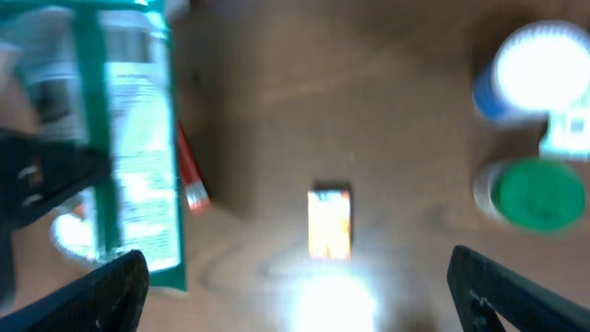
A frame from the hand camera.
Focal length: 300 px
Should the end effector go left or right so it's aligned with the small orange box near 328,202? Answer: right
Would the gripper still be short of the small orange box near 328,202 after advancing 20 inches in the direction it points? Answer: no
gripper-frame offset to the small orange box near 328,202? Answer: right by 1.7 inches, down by 4.9 inches, forward by 9.6 inches
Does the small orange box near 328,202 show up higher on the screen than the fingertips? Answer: yes
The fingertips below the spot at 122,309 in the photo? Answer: no
